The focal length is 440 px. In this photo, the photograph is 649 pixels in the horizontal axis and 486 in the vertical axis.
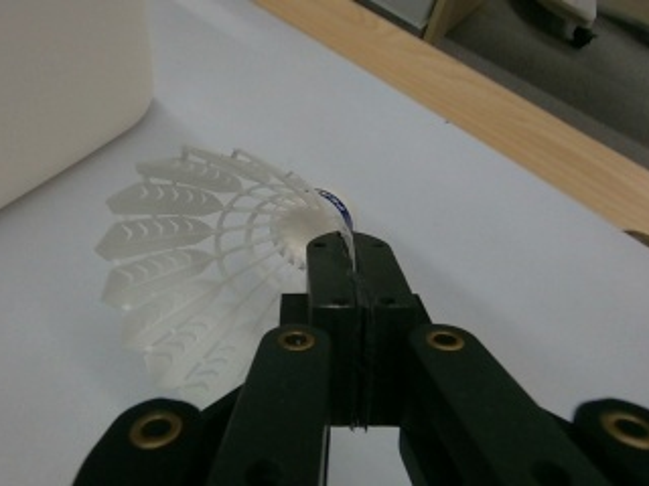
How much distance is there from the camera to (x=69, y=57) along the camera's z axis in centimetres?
17.0

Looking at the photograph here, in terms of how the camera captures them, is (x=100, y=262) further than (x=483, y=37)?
No

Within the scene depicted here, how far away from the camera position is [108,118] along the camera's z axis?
0.209m

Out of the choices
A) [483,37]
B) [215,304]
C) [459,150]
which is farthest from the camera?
[483,37]

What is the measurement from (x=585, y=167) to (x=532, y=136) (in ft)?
0.132

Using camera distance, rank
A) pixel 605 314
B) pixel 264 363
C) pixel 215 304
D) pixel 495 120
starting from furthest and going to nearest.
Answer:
pixel 495 120
pixel 605 314
pixel 215 304
pixel 264 363

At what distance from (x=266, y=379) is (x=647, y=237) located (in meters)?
0.296

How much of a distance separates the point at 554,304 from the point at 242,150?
17.7 centimetres

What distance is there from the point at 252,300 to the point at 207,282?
18mm

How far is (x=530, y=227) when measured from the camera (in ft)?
0.797

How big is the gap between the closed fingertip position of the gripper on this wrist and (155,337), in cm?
8.9

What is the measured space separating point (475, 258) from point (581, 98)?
1.407 metres

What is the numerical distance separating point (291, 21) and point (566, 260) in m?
0.261

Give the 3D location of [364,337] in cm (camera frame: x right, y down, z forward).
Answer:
(0.7, 1.7, 8.1)

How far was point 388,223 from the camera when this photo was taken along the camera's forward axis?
0.751ft

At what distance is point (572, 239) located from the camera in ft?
0.797

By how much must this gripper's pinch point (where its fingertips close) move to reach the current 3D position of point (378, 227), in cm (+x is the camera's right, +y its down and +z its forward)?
(2.3, -1.4, 11.4)

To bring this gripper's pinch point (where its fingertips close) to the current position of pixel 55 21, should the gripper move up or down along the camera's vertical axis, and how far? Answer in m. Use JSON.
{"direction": "up", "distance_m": 0.087}

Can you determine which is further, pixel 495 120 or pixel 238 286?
pixel 495 120

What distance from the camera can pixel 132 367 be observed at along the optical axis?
0.170 m

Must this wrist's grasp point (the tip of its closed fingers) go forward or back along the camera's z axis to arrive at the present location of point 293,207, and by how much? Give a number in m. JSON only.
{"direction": "forward", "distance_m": 0.048}

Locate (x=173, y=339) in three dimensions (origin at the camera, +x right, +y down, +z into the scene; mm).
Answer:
(-57, 36, 164)

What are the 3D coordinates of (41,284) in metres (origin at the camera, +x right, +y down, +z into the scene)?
(-0.120, 0.018, 0.181)

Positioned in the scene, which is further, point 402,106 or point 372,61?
point 372,61

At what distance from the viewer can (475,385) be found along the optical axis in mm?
62

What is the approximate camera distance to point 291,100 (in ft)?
0.875

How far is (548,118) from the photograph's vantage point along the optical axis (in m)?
0.330
